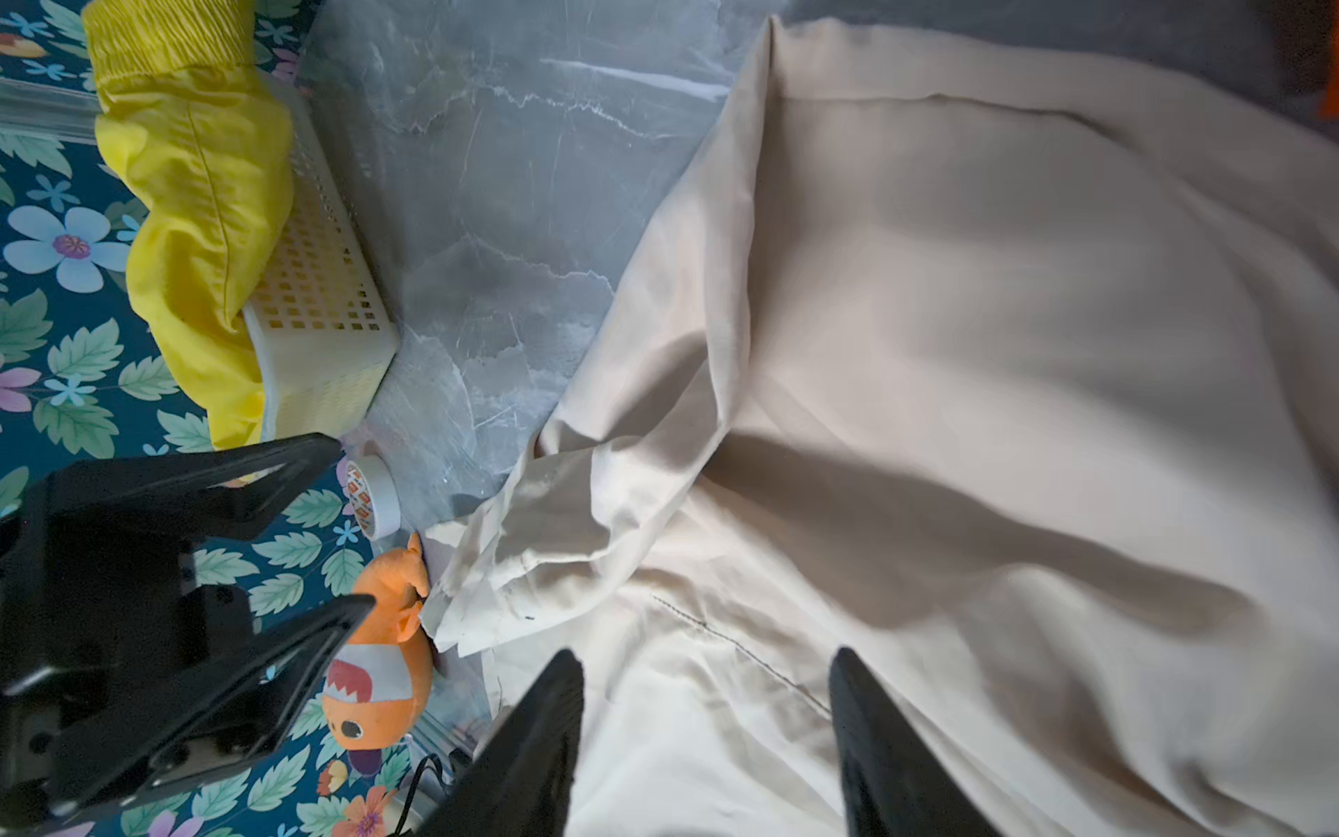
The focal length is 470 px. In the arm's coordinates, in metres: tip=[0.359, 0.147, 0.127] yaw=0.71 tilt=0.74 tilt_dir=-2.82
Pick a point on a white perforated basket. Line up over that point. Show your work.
White perforated basket: pixel (318, 323)
Going straight down, the gripper lands at: (885, 497)
Gap right in the picture ≈ -0.429 m
Gap up in the picture ≈ 0.052 m
Picture right, in the arm's axes = (cos(yaw), sin(yaw)) = (cos(0.71), sin(0.71)) = (0.758, 0.652)
Picture up, in the arm's axes = (-sin(yaw), cos(yaw)) = (-0.652, 0.758)
Move = gap right · picture right + gap up · picture up = -0.429 · (0.758, 0.652) + 0.052 · (-0.652, 0.758) = (-0.359, -0.240) m
New position = tip + move = (0.359, 0.147) + (-0.359, -0.240) = (0.000, -0.093) m
Distance to move = √((-0.359)² + (-0.240)²) = 0.432 m
Lined up before the move (within 0.02 m)? 0.432 ≥ 0.02, so no
